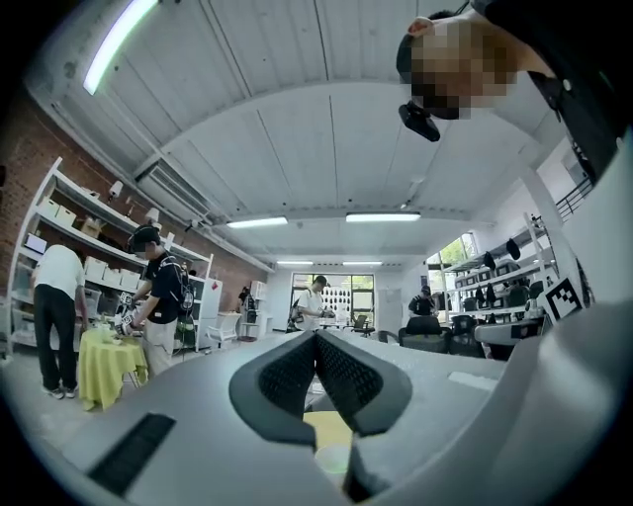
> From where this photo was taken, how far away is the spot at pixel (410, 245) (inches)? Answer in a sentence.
In this image, the depth of the spot at pixel (410, 245) is roughly 156.0 in.
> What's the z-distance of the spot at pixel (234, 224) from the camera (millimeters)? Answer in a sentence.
The estimated depth of the spot at pixel (234, 224) from the camera is 2663 mm.
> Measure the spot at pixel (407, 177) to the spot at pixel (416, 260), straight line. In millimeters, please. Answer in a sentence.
Measured point to point, the spot at pixel (407, 177) and the spot at pixel (416, 260) are 3931 mm apart.
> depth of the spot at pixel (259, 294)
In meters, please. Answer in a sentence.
The distance from the camera to the spot at pixel (259, 294) is 5.445 m.
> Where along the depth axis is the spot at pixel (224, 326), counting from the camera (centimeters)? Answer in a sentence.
From where the picture was taken, the spot at pixel (224, 326) is about 238.8 cm away.
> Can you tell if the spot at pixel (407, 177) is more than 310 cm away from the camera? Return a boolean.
False
